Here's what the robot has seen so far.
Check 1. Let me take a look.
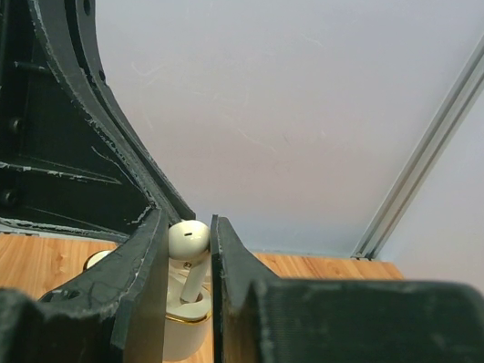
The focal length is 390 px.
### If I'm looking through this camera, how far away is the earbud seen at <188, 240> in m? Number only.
0.138

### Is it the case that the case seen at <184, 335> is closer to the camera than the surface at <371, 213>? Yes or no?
yes

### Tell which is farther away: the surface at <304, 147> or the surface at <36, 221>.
surface at <304, 147>

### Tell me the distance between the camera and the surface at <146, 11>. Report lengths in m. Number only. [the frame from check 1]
0.487

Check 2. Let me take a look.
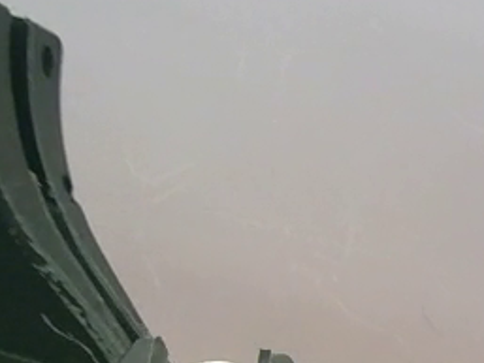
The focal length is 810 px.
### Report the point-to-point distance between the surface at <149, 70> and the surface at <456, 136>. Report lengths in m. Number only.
0.228

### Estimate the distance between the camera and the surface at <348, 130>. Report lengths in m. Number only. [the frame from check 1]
0.677

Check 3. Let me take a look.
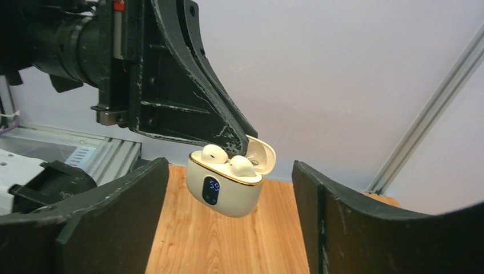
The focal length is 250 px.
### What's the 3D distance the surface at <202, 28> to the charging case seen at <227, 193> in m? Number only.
0.457

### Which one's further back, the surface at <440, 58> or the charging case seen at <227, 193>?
surface at <440, 58>

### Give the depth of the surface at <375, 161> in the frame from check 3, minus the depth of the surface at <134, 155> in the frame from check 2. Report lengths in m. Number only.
0.156

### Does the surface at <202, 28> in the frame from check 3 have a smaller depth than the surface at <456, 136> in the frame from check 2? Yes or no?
yes

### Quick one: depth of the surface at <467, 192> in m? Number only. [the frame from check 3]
0.540

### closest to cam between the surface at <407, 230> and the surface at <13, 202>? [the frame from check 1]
surface at <13, 202>

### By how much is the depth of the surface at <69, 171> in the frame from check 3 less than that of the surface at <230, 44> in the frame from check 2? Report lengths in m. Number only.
0.225

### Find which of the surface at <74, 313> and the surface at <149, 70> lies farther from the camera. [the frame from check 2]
surface at <149, 70>

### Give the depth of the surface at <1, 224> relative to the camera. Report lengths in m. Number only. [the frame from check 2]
0.171

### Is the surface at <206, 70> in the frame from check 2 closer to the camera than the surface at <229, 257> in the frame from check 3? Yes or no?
no

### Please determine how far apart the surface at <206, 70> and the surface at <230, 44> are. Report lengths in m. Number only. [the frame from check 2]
0.024

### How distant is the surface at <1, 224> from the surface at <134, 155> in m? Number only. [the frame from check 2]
0.397

